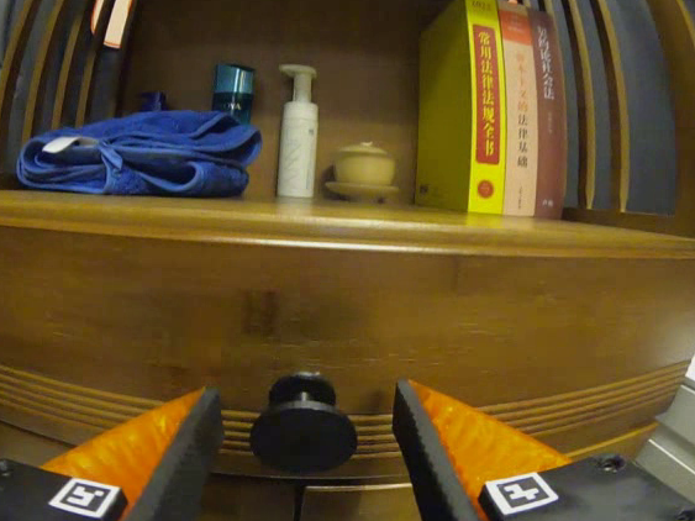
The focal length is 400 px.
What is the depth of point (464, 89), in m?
0.393
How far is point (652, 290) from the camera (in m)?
0.178
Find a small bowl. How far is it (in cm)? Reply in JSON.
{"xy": [363, 164], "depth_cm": 48.2}
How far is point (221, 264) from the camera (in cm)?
16.3
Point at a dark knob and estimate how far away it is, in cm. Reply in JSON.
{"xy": [303, 432], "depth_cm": 13.1}
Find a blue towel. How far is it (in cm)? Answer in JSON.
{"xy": [154, 152], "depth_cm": 27.4}
